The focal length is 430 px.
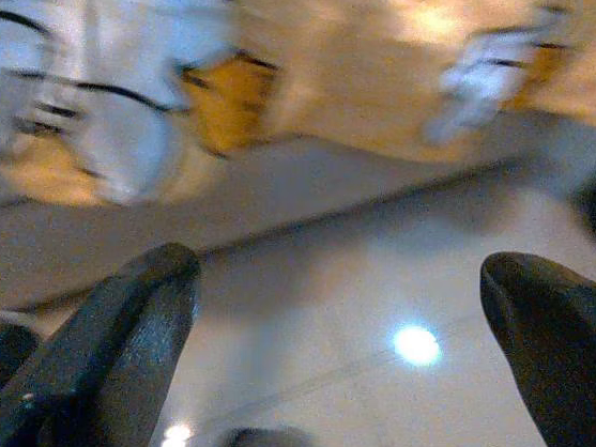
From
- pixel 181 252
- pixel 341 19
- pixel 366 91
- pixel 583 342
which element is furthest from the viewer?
pixel 366 91

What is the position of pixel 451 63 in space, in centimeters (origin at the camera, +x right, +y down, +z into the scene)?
(14.9, -15.6, 41.5)

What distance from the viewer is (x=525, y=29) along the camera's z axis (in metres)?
0.442

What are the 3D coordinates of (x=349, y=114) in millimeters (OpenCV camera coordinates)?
(56, -118, 466)

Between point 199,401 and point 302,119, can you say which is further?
point 199,401

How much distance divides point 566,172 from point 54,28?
0.959 m

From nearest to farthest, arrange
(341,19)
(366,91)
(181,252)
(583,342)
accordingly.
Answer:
1. (583,342)
2. (181,252)
3. (341,19)
4. (366,91)

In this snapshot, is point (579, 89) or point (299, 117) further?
point (579, 89)

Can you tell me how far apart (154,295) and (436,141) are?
49.0 cm

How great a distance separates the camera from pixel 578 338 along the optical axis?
6.7 cm

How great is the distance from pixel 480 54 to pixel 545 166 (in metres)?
0.578

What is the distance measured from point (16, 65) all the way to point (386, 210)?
2.149 feet

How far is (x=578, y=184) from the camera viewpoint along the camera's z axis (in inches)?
35.20

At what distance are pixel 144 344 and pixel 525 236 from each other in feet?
2.915

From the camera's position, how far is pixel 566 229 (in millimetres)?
840

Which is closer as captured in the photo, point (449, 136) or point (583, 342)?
point (583, 342)

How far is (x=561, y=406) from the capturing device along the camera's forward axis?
72mm

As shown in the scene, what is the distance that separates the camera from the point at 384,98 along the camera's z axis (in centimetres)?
43.9

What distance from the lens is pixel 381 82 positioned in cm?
41.8

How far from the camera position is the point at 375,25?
1.197 ft

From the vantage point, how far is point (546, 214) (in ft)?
2.797

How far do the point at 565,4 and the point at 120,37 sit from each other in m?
0.498

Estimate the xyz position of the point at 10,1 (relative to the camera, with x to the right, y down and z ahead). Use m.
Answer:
(-0.198, -0.153, 0.302)
